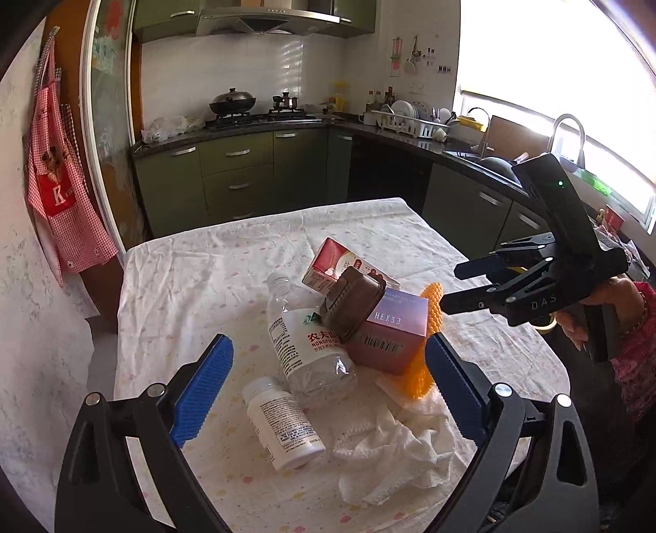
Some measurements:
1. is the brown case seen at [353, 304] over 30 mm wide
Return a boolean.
True
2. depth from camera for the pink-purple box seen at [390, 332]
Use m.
0.217 m
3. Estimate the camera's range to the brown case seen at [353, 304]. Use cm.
21.2 cm
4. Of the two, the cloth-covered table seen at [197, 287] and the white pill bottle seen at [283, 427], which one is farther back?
The cloth-covered table
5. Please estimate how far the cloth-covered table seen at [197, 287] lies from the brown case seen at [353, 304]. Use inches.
9.9 in
